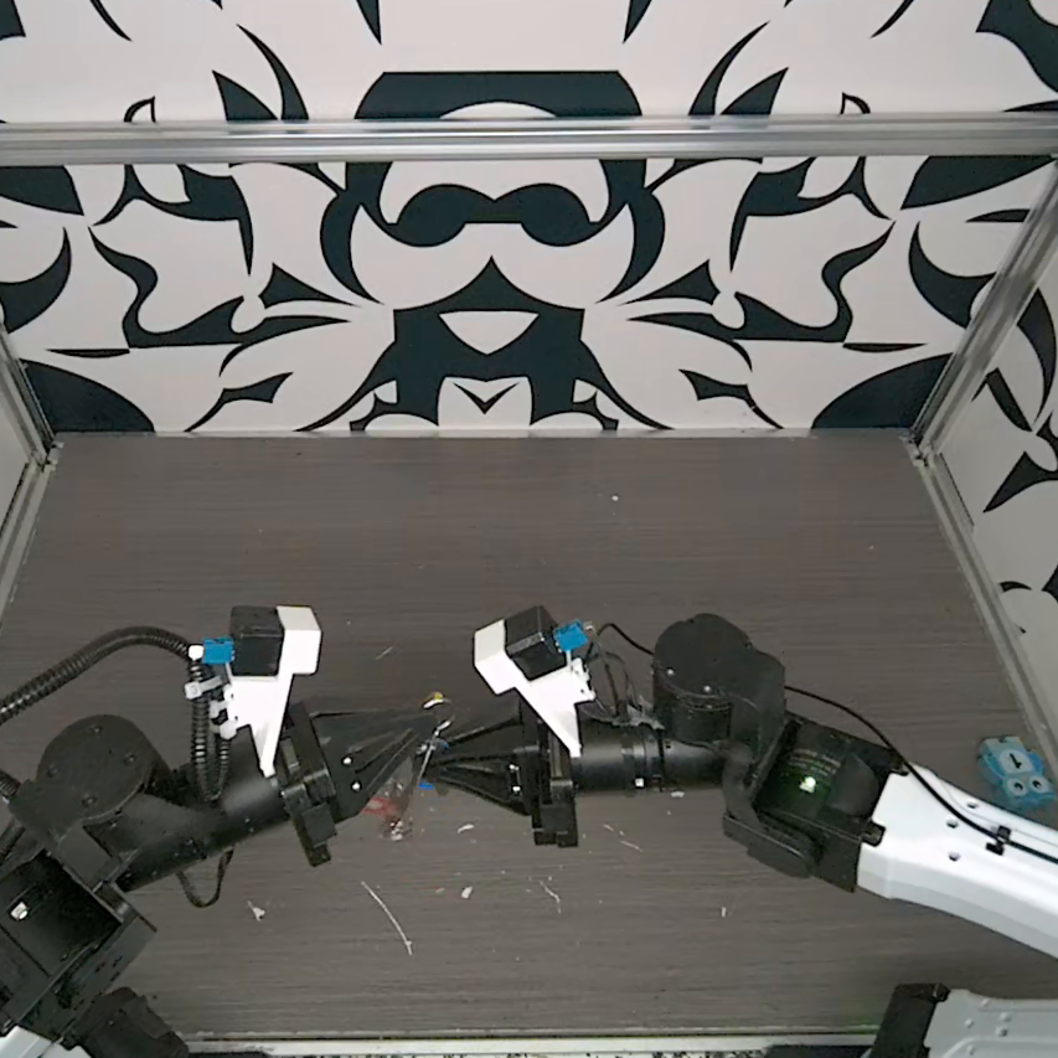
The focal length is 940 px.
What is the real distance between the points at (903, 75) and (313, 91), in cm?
57.7
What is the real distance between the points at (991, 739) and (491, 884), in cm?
52.4
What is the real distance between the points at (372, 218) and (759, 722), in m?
0.74
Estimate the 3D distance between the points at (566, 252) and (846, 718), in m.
0.66
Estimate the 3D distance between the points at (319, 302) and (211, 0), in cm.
34.7
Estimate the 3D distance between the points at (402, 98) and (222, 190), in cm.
21.2
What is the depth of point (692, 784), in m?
0.57
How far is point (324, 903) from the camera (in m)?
0.86
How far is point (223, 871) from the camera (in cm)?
60.4
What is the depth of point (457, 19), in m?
0.87
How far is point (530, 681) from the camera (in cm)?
54.7
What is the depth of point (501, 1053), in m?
0.79
